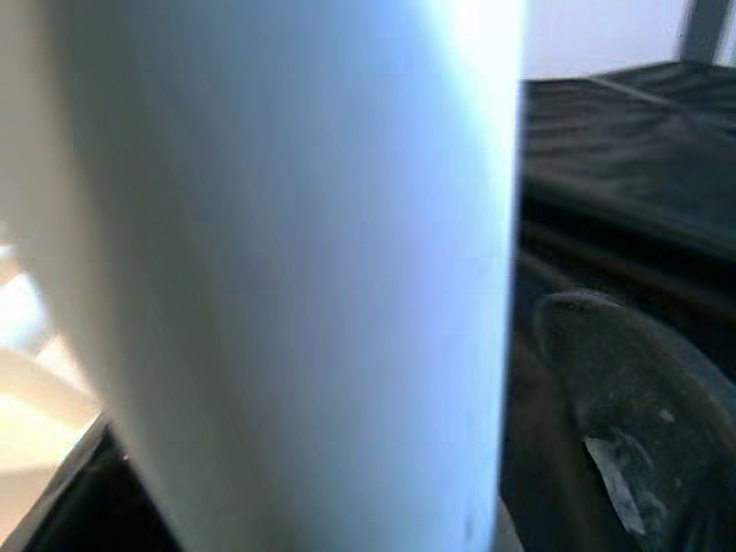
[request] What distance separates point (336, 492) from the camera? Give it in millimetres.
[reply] 44 millimetres
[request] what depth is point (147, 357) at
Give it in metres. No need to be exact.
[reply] 0.05 metres
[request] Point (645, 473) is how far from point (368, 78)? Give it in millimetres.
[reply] 63 millimetres
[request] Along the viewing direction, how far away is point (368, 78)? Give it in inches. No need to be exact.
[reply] 2 inches
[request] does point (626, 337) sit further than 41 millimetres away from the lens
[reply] Yep
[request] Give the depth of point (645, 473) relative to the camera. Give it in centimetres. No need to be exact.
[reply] 6 centimetres
